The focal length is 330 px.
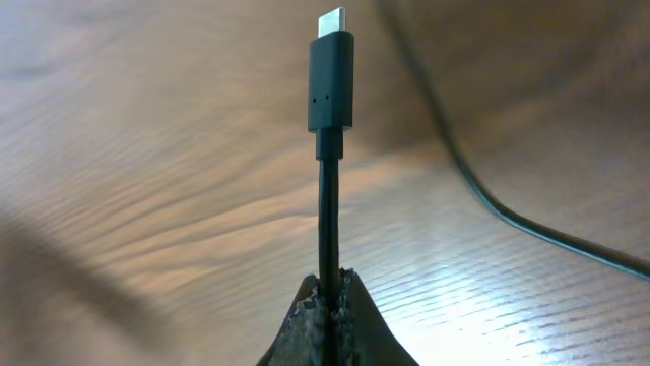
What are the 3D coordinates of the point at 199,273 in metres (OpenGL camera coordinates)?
(-0.089, -0.067, -0.238)

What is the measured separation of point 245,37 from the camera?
0.22 meters

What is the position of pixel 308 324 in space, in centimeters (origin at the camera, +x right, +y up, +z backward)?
(-0.3, -2.9, -6.7)

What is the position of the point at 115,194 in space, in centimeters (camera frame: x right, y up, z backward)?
(-16.8, -1.1, -26.7)

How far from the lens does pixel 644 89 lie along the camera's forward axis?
0.490 feet

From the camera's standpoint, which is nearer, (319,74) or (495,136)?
(319,74)

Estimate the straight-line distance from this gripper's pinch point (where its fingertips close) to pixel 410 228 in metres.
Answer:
0.10

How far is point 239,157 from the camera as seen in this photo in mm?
225

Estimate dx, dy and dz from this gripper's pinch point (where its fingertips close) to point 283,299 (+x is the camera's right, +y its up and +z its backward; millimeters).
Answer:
(-25, -42, -120)

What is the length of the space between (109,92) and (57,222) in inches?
5.08

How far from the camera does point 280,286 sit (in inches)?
8.48

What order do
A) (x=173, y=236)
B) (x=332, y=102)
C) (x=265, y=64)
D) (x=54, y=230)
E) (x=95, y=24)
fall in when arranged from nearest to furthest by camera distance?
(x=332, y=102) → (x=265, y=64) → (x=173, y=236) → (x=95, y=24) → (x=54, y=230)

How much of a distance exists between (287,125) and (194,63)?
3.52 inches

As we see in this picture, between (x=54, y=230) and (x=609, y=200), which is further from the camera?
(x=54, y=230)

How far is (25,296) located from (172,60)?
26.9 cm

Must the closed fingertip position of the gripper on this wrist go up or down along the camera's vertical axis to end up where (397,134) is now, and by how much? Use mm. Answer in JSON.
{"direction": "up", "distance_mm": 62}

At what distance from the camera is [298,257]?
0.692 ft

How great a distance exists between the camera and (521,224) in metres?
0.17

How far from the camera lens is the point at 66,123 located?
28.6cm

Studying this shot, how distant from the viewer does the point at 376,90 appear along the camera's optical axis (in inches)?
7.56

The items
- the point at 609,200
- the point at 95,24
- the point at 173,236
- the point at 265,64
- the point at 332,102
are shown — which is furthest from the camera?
the point at 95,24

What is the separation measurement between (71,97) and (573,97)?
36.3 centimetres

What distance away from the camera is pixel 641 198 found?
15.0 cm

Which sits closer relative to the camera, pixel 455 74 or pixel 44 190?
pixel 455 74

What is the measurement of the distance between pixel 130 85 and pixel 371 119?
19.6 cm

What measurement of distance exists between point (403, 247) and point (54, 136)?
31.4 cm

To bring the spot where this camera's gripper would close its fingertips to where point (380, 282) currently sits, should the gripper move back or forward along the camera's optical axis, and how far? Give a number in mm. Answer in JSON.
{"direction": "forward", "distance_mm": 98}
